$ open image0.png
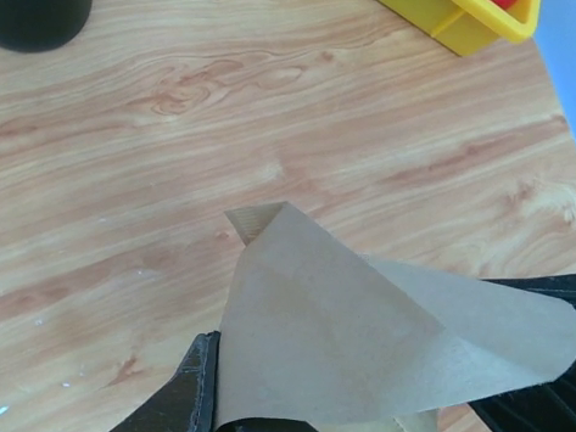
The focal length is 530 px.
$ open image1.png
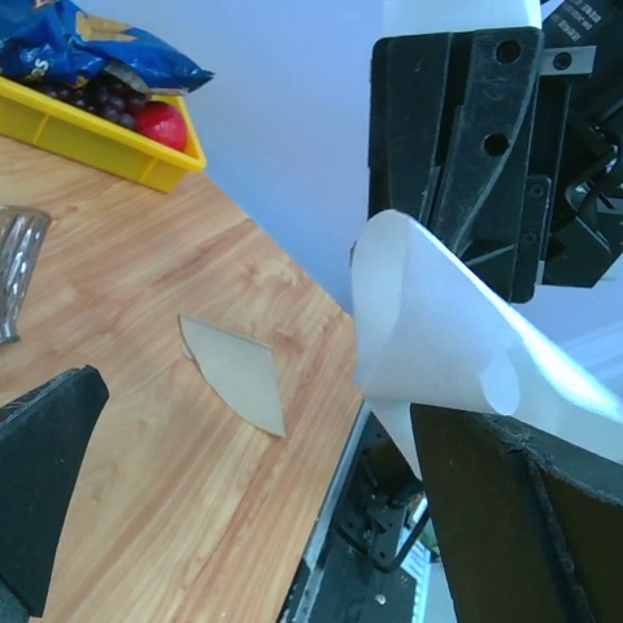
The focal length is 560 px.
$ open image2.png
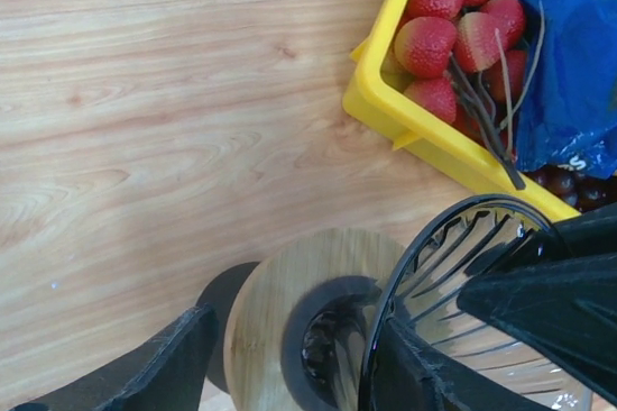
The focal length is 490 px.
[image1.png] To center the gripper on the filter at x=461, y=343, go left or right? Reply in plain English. That's right.
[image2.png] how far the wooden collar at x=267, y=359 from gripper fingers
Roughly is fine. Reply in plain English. 0.04 m away.
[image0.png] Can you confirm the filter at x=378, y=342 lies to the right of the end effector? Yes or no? yes
